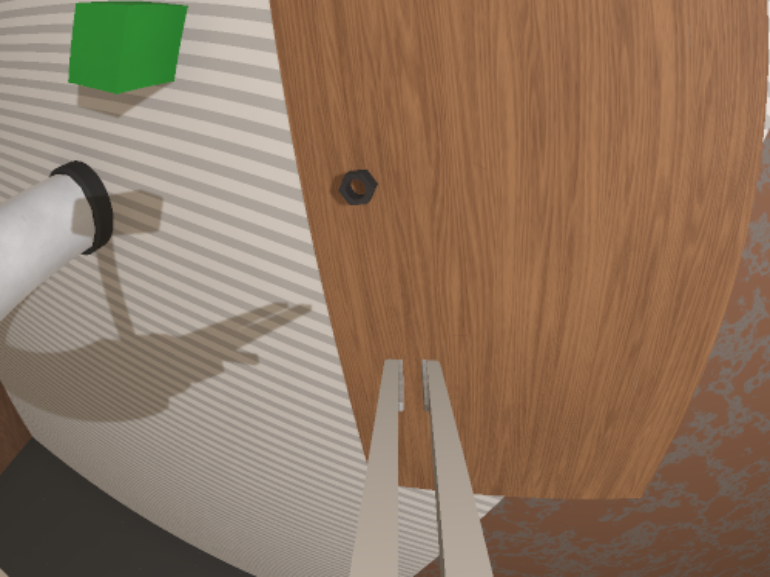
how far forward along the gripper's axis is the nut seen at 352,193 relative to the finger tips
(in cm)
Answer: 10.8 cm
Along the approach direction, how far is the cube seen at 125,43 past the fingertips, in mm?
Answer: 83 mm
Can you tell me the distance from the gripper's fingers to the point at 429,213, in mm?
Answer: 108 mm
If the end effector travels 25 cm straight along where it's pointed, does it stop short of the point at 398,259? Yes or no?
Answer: No
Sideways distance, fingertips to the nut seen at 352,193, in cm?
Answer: 3.4 cm left
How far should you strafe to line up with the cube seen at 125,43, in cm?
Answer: 16.2 cm left
